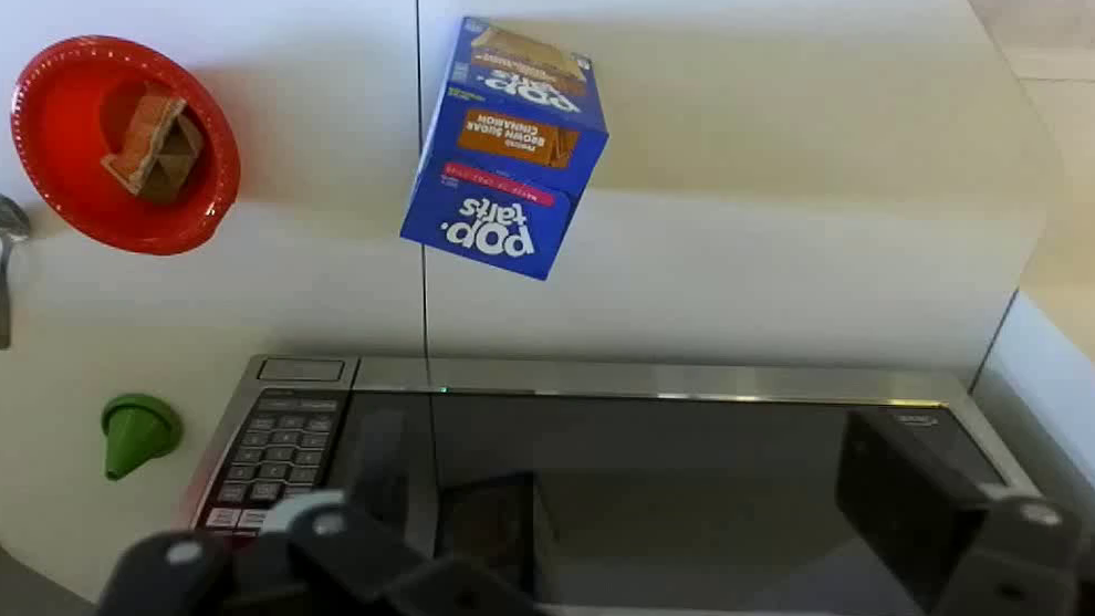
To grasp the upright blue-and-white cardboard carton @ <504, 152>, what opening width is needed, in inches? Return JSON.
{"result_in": 3.5}
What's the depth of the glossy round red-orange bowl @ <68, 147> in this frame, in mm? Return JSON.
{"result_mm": 563}
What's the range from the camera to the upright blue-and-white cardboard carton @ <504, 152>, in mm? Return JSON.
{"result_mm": 432}
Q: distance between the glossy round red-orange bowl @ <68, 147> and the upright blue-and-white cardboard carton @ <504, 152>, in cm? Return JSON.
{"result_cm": 32.7}
